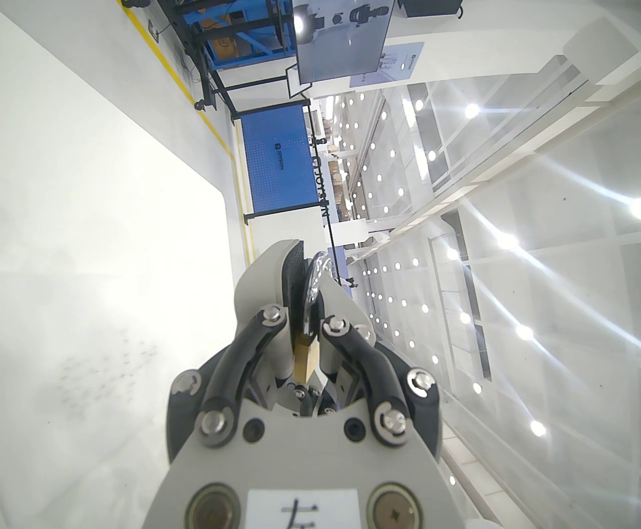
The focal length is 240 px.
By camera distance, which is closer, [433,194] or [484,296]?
[484,296]

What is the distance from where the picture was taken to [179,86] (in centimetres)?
186.3

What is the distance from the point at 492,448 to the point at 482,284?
14.592 ft

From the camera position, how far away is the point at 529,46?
8.710 feet

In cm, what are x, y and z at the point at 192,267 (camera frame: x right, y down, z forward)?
(-24.1, 0.7, 48.0)

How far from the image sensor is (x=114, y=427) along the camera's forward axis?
257mm

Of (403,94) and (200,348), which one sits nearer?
(200,348)

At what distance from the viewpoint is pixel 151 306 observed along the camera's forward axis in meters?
0.350

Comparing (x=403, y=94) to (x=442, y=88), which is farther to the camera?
(x=403, y=94)

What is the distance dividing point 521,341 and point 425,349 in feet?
10.149

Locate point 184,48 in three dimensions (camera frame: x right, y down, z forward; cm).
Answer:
(-114.5, -192.5, 200.2)

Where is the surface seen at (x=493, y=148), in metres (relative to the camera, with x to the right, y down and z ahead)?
(4.021, -2.575, 5.090)

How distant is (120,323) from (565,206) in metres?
6.961

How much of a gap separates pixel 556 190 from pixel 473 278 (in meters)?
2.736

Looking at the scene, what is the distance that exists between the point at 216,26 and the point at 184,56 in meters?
0.479

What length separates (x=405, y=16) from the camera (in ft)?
8.141

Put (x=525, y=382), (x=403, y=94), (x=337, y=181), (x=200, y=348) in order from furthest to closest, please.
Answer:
(x=337, y=181), (x=403, y=94), (x=525, y=382), (x=200, y=348)

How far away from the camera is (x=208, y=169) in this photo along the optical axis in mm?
2257

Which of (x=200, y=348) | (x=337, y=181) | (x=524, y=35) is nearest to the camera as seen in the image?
(x=200, y=348)

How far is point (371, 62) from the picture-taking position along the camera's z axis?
87.80 inches

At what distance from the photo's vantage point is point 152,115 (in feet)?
4.844

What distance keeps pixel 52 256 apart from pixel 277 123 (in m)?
3.629

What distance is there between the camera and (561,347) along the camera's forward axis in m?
4.665
